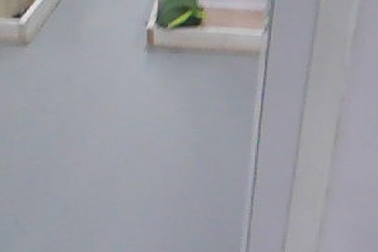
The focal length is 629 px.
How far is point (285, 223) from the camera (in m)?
0.556
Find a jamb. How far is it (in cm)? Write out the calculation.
Pixel: (313, 64)
Opposite edges: (311, 60), (346, 65)
Apparent span = √((346 − 311)² + (65 − 60)²) = 35 px
Physical span ≈ 2.8 cm
Depth = focal length × physical span / apparent span = 629 × 2.8 / 35 = 50.3 cm
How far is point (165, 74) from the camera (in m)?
2.576
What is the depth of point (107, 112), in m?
2.276
